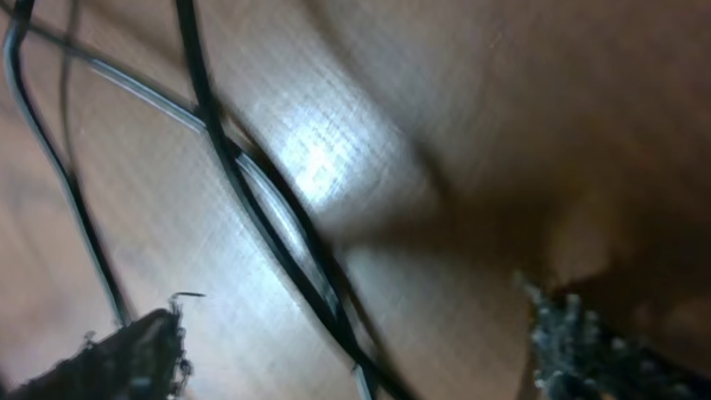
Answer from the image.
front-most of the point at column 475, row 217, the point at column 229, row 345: point at column 475, row 217
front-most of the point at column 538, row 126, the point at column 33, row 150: point at column 538, row 126
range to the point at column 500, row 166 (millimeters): 92
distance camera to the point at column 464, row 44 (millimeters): 88
